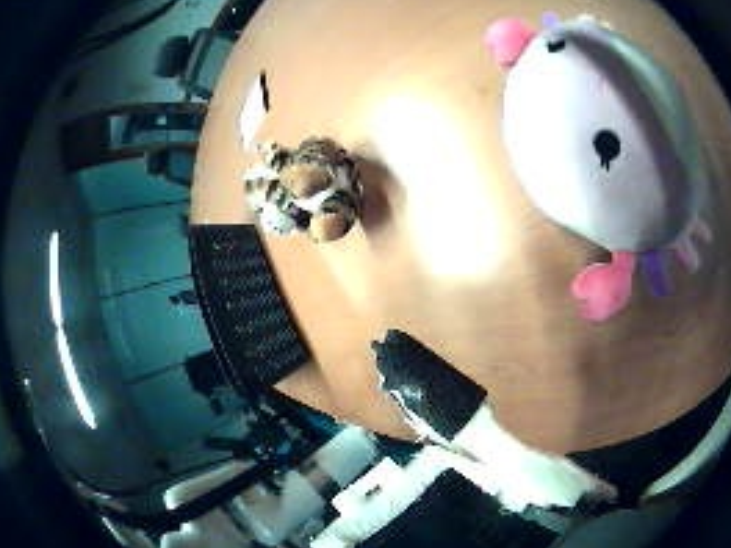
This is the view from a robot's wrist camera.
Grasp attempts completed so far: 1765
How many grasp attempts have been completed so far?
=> 1765 grasp attempts
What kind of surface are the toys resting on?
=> They are resting on a light brown, wood-look tabletop.
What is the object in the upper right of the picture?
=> It is a white, rounded plush toy with black eyes and pink parts.
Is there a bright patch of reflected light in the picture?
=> Yes, there is a bright patch of reflected light.
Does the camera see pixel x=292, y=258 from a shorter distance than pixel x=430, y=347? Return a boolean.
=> false
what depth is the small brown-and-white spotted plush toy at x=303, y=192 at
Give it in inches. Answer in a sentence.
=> In this image, the depth of the small brown-and-white spotted plush toy at x=303, y=192 is roughly 5.6 inches.
